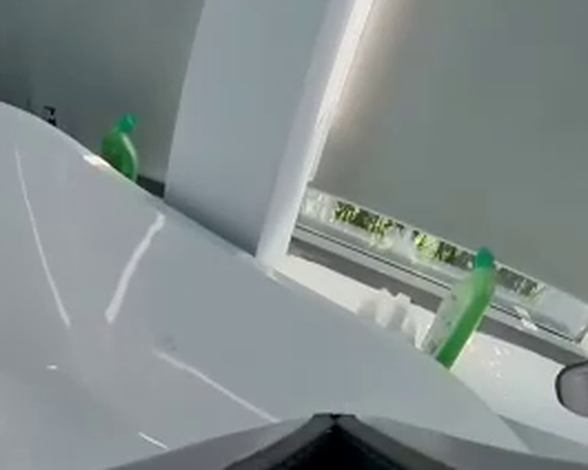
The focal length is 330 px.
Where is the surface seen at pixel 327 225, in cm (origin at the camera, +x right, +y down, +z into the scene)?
(8.1, -2.5, 81.9)

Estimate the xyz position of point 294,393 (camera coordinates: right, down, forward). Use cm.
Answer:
(-0.3, 24.2, 47.8)

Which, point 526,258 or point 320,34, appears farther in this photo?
point 526,258

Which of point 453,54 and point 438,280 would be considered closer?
point 453,54

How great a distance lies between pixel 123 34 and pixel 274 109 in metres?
0.531

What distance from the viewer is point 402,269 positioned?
765mm

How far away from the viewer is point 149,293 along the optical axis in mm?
540

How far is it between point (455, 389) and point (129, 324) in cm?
53.8

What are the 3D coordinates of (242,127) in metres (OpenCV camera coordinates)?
(-0.079, -0.164, 0.500)

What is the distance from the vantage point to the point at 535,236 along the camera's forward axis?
53.1 cm

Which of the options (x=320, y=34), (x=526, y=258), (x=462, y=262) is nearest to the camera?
(x=320, y=34)

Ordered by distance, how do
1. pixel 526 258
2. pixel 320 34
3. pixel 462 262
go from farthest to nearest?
pixel 462 262 → pixel 526 258 → pixel 320 34

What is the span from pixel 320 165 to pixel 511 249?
0.400 metres

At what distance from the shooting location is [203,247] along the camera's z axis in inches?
19.34

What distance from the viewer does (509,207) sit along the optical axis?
0.537m

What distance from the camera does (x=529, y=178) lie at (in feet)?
1.681

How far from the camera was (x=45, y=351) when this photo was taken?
1.946ft

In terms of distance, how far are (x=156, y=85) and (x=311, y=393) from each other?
712 mm

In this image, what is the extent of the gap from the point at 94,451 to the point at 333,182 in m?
0.676

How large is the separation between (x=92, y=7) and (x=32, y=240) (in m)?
0.603

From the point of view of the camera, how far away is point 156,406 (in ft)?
1.801

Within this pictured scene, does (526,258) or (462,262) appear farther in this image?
(462,262)

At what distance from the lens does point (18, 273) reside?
56.2 cm
